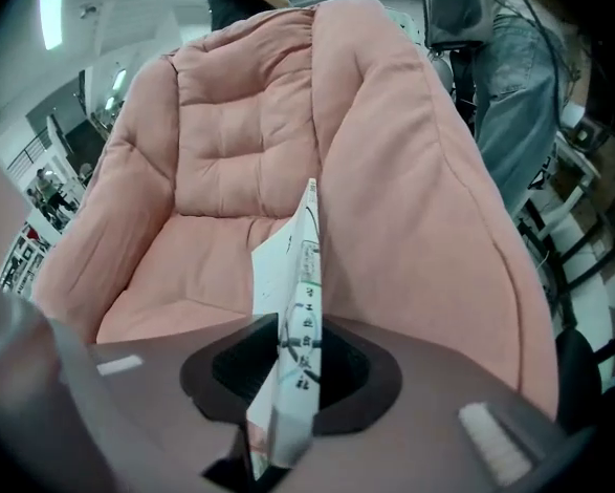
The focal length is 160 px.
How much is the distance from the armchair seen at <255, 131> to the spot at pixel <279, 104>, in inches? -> 2.8
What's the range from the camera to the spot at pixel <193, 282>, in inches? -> 8.9
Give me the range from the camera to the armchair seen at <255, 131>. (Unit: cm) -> 26.1
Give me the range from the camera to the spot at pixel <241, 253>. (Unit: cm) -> 26.7
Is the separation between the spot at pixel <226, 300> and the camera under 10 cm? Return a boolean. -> false
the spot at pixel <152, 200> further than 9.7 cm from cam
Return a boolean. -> true
